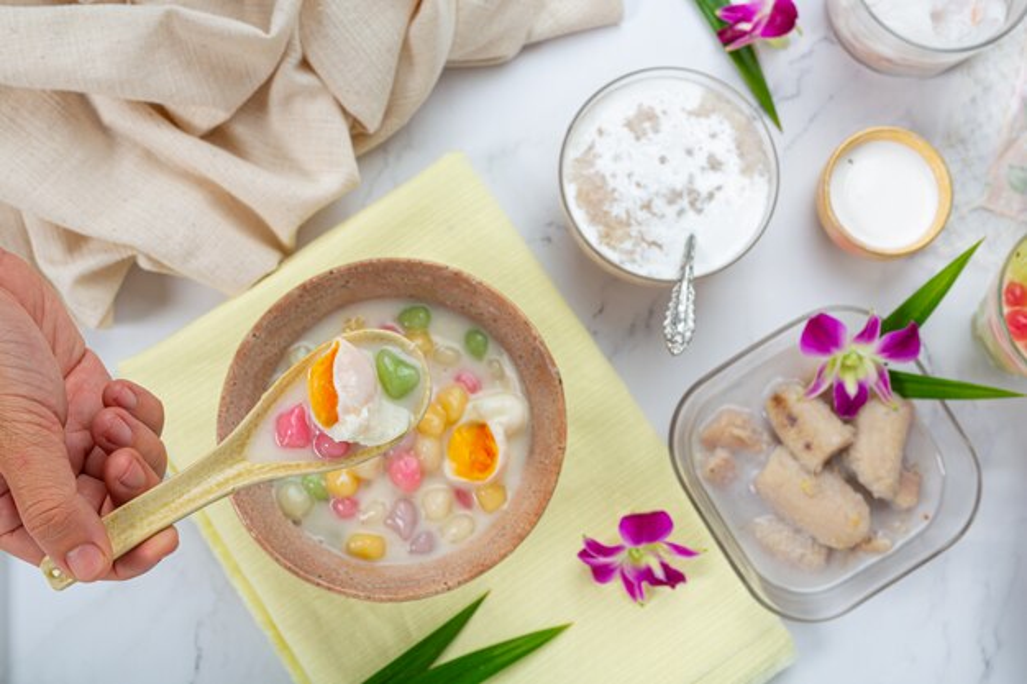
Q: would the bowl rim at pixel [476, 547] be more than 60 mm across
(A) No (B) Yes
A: B
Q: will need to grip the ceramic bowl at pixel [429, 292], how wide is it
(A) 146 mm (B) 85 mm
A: A
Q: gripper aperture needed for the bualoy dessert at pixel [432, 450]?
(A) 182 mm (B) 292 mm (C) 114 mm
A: C
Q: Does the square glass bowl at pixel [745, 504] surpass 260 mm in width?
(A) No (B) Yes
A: A
